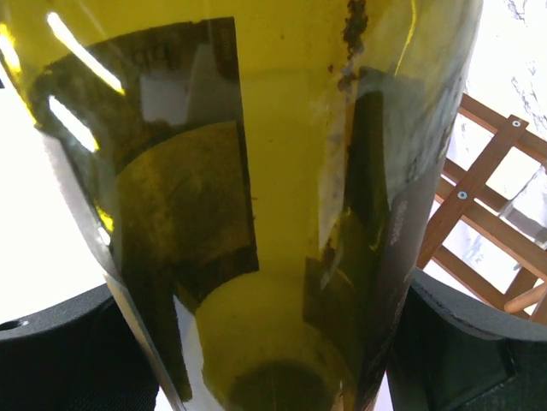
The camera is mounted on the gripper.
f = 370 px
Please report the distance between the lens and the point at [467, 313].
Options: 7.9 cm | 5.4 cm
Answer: 7.9 cm
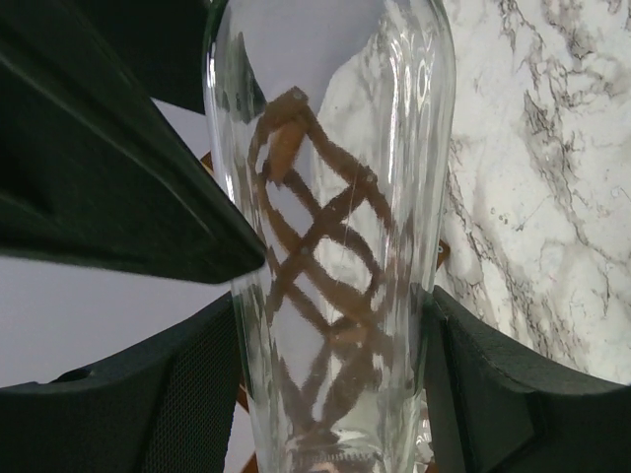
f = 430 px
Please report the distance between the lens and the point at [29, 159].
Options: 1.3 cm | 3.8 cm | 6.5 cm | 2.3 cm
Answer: 6.5 cm
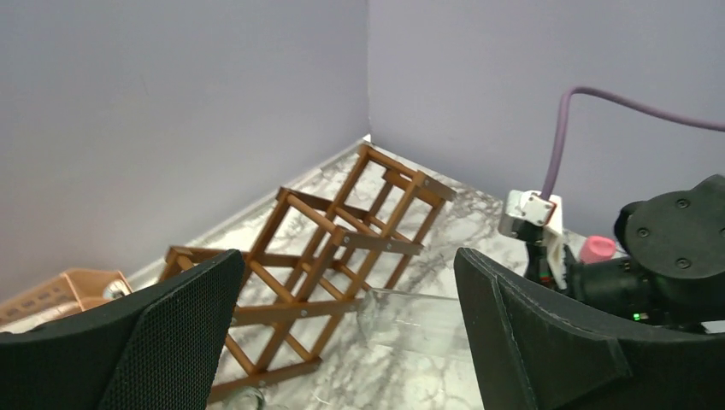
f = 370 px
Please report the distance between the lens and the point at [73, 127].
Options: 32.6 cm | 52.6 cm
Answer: 52.6 cm
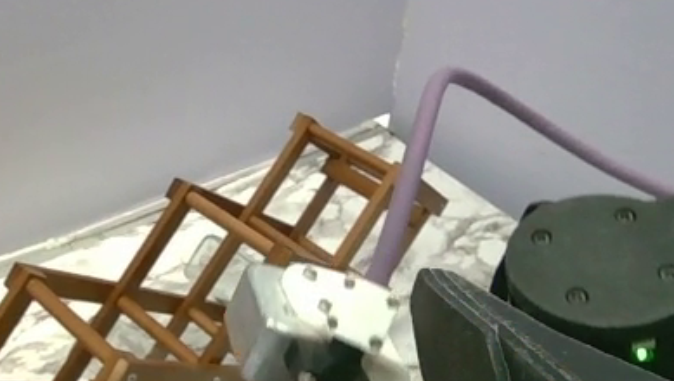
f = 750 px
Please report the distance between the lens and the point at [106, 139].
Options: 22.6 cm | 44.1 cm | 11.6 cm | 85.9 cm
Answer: 85.9 cm
